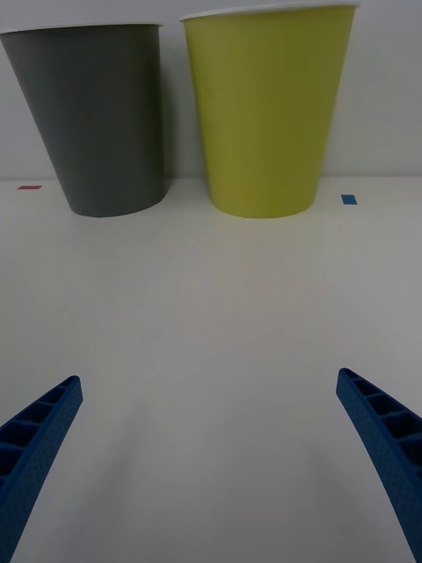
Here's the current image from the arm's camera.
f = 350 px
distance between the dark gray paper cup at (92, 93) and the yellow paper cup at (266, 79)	205 mm
